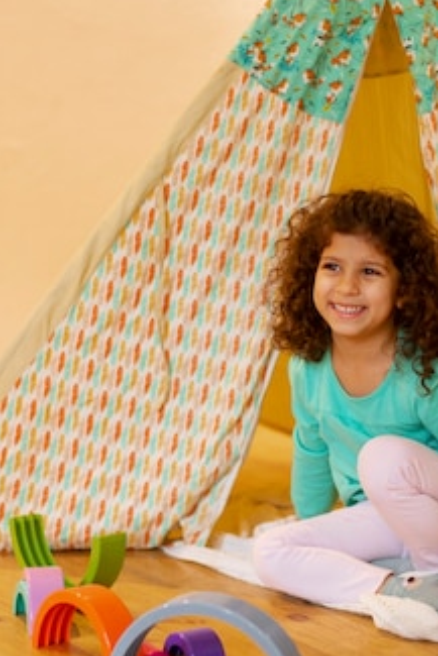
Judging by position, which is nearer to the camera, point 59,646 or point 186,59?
point 59,646

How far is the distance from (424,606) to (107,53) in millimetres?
2444

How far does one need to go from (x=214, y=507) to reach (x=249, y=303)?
14.0 inches

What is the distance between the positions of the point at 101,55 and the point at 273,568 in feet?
7.25

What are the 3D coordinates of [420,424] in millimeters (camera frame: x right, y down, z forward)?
(318, 153, 2484)

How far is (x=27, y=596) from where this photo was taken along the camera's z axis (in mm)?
2282

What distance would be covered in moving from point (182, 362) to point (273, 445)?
2.92 ft

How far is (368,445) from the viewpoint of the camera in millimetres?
2428

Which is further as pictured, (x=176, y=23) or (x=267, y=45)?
(x=176, y=23)

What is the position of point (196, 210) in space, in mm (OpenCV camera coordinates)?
(-38, -201, 2729)

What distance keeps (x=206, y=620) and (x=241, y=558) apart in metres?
0.29

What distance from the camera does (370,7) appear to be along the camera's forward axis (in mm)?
2659

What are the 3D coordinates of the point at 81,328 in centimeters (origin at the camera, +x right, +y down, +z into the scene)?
(-24, 0, 273)

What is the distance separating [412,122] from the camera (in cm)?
296

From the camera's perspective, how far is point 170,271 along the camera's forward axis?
2.74 meters

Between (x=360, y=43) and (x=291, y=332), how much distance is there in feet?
1.65

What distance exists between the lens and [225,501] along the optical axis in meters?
2.71

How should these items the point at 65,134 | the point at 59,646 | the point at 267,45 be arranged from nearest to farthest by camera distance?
the point at 59,646 → the point at 267,45 → the point at 65,134

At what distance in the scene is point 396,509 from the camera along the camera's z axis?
2.39m

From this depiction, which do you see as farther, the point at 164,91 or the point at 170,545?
the point at 164,91

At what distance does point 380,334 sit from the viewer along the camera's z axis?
8.23 ft

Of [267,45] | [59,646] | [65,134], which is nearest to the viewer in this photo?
[59,646]

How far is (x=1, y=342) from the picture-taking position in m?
4.35
